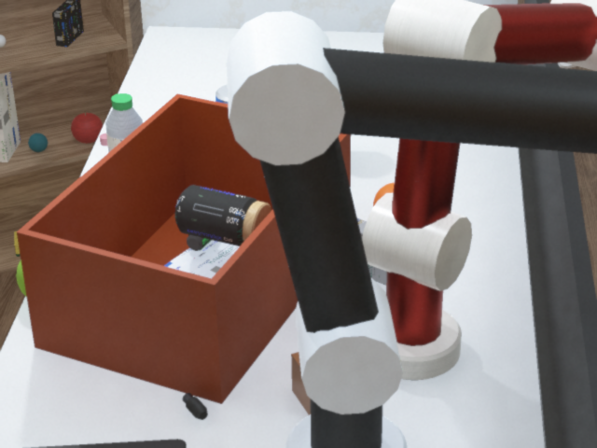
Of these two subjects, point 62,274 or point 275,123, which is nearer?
point 275,123

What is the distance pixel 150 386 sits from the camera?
5.094 ft

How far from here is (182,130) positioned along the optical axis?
1831mm

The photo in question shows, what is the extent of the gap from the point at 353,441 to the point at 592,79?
45.0 cm

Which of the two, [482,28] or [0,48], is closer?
[482,28]

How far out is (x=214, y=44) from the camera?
2.342 metres

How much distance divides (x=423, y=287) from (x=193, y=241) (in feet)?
1.039

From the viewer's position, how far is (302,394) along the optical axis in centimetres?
150.9

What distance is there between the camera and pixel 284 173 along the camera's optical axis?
118.6 cm

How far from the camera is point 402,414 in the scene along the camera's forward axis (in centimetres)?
150.5

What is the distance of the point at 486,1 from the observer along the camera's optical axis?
7.615 ft

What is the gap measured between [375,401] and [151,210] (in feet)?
1.950

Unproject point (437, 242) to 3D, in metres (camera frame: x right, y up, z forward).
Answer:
(0.154, -0.020, 1.455)

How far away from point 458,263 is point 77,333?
45.9 centimetres

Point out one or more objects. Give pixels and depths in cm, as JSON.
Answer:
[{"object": "jar", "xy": [218, 215], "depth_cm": 160.1}]

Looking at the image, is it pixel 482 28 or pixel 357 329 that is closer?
pixel 357 329

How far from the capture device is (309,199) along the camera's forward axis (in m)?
1.199

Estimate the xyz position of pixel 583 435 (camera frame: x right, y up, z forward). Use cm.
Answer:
(28.9, -21.4, 133.4)
